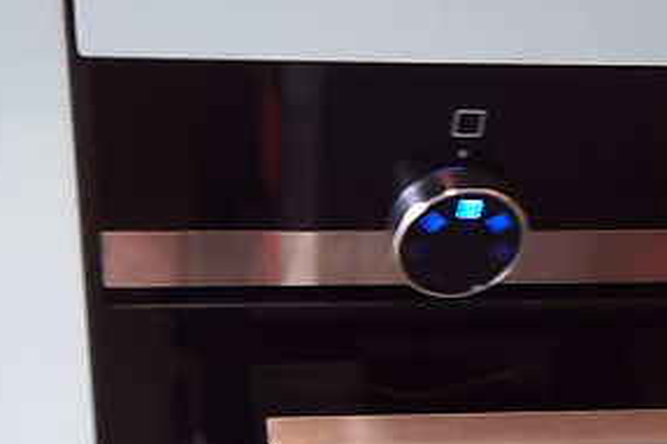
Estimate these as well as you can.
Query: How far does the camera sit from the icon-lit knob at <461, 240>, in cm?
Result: It's 35.5cm away.
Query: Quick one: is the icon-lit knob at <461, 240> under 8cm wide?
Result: yes
